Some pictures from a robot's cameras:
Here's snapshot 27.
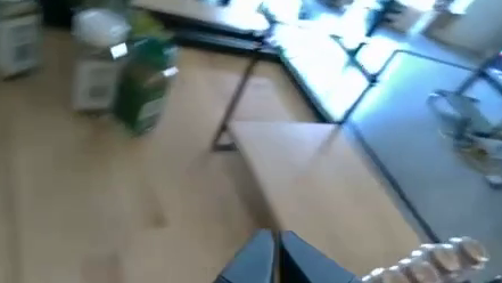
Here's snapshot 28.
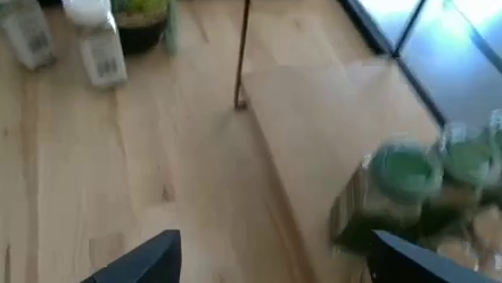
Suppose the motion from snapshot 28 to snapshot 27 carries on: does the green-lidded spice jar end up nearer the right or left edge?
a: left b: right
a
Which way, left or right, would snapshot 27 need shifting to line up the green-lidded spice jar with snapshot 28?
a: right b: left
a
